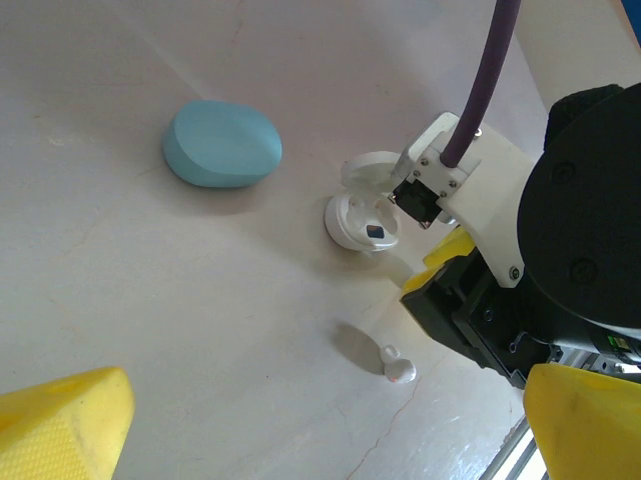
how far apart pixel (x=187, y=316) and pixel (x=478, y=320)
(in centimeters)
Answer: ~13.2 centimeters.
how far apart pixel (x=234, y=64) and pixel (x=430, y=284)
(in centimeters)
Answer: ~17.6 centimeters.
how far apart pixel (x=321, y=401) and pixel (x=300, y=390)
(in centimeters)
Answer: ~1.5 centimeters.
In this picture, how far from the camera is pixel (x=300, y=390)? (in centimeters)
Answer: ~20.9 centimeters.
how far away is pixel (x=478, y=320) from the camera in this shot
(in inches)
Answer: ~6.9 inches.
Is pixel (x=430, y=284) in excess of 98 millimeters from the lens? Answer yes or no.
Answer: Yes.
